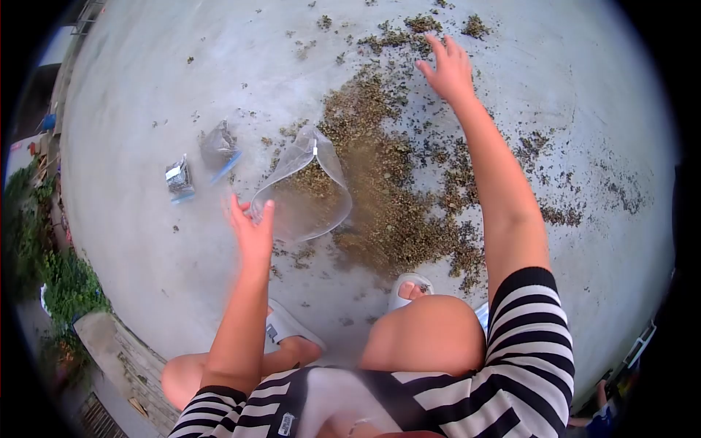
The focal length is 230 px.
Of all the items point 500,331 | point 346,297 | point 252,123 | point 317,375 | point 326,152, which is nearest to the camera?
point 500,331

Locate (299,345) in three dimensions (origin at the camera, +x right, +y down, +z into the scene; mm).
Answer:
(-141, 381, 577)

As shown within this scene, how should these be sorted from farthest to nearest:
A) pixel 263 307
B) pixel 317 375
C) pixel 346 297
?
pixel 346 297, pixel 263 307, pixel 317 375

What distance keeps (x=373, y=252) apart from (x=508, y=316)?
0.377 m

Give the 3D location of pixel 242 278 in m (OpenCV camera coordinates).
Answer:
(-0.173, 0.101, 0.333)

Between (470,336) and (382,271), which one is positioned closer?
(470,336)

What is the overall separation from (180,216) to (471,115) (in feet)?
2.874

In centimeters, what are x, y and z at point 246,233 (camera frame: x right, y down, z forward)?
(-17.7, 3.0, 36.8)

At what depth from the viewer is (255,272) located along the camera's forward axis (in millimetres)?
339

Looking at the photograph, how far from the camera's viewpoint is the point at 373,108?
0.448m

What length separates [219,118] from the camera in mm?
529

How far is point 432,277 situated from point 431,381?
1.408ft

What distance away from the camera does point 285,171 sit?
1.414 ft

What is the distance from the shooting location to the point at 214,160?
51.2cm

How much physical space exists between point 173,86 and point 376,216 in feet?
2.730

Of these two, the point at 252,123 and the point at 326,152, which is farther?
the point at 252,123

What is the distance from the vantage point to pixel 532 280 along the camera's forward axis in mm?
171

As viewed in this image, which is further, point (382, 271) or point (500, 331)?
point (382, 271)

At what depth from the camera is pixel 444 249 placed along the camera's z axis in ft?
1.701

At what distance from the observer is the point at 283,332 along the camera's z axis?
609 millimetres

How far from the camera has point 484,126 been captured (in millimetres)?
279

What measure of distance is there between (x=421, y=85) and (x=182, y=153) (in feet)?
2.402

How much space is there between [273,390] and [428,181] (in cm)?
49.3
